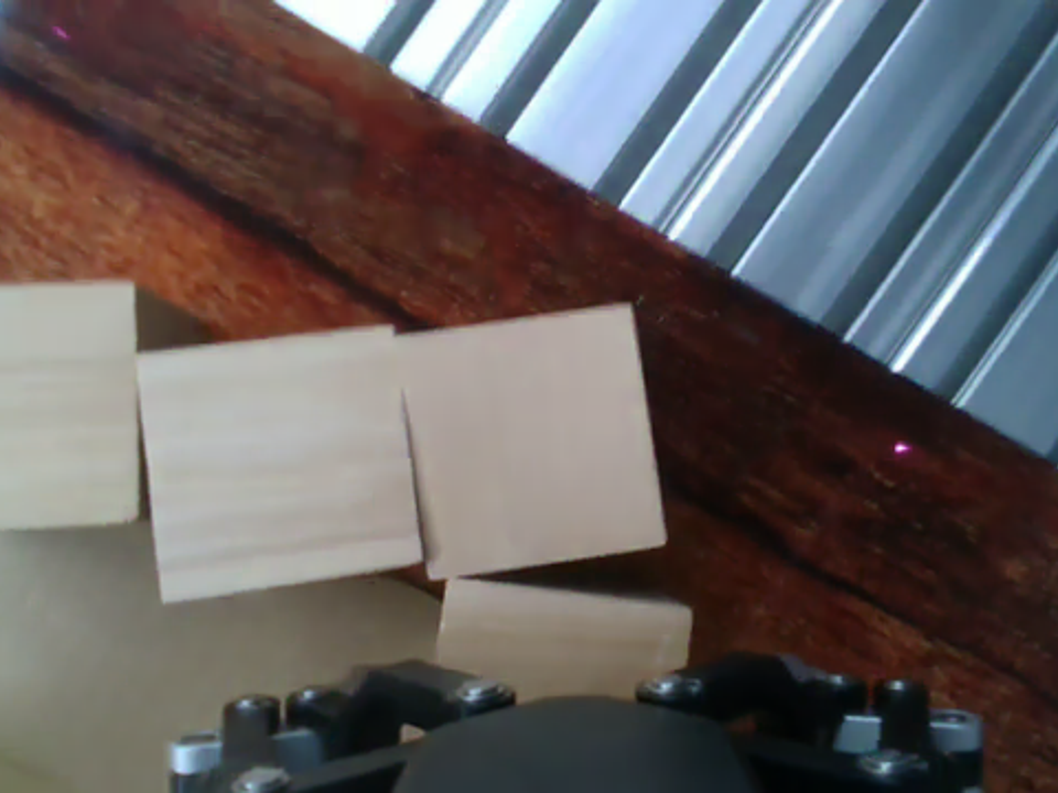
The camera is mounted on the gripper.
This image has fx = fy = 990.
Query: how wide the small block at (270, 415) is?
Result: 5.9 centimetres
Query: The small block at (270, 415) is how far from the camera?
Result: 23.5 centimetres
